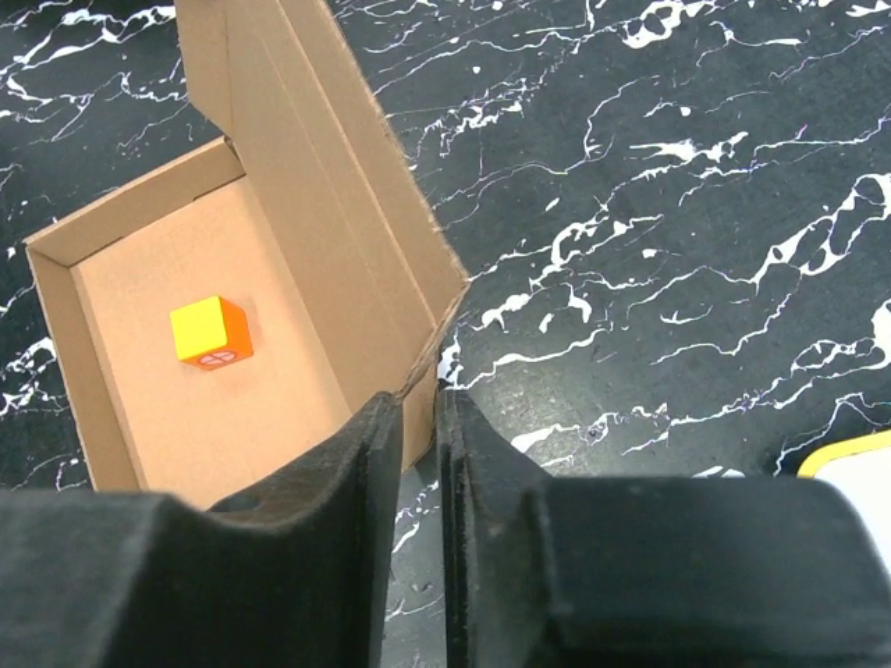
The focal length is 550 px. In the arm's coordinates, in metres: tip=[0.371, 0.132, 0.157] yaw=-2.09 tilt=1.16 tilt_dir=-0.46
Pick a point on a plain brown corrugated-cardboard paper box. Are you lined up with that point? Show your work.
Plain brown corrugated-cardboard paper box: pixel (295, 216)
Spot straight below the gripper: (459, 445)
Error right in the image ≈ -0.069 m
Error up in the image ≈ 0.100 m
Image right, in the arm's axes = (cos(yaw), sin(yaw)) = (cos(-2.09), sin(-2.09)) = (-0.496, -0.868)
Image up, in the arm's axes = (-sin(yaw), cos(yaw)) = (0.868, -0.496)
Move = error right · image right + error up · image up = -0.069 · (-0.496, -0.868) + 0.100 · (0.868, -0.496) = (0.121, 0.010) m
Goal = tip + move = (0.371, 0.132) + (0.121, 0.010) = (0.492, 0.142) m
Distance to move = √(0.121² + 0.010²) = 0.121 m
Lined up (within 0.02 m)? 0.121 ≥ 0.02, so no
